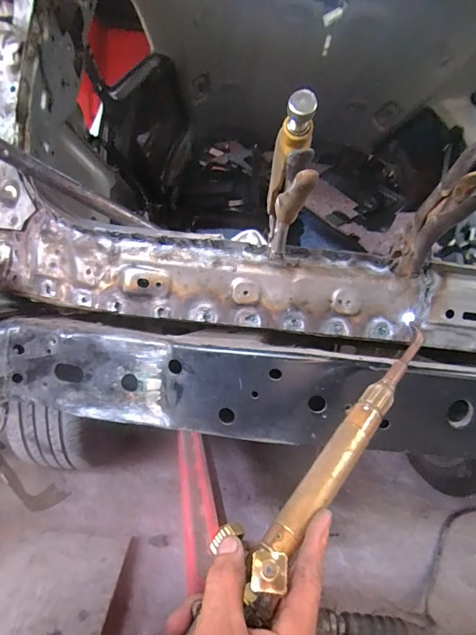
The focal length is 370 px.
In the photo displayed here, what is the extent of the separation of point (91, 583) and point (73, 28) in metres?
1.134

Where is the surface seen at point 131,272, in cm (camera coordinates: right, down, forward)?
(-13.2, -5.7, 45.4)

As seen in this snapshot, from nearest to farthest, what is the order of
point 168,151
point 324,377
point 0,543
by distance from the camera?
point 324,377, point 0,543, point 168,151

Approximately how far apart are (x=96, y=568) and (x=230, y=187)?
1629 millimetres

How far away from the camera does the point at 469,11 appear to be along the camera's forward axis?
4.664ft

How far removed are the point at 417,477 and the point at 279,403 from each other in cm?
144.9

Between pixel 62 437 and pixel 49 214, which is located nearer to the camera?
pixel 49 214

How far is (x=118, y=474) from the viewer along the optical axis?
131.3 cm

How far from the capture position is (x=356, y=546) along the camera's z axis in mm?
1085

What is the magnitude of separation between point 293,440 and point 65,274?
14.03 inches

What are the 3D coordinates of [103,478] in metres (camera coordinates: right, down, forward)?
(-0.472, 0.564, 1.280)

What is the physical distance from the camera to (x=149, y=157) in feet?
7.584

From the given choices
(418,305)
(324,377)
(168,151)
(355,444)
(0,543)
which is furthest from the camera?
(168,151)

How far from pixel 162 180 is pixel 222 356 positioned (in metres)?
2.211

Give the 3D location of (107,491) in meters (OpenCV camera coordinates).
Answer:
(-0.433, 0.577, 1.214)

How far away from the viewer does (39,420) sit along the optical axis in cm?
105.4

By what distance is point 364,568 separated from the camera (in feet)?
3.305

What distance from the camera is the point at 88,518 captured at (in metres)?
1.088

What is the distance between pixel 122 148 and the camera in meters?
1.427

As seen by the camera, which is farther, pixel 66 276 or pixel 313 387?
pixel 66 276

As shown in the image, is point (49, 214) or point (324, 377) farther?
point (49, 214)

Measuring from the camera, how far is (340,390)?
1.326ft

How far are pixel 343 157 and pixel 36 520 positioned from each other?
2060 millimetres
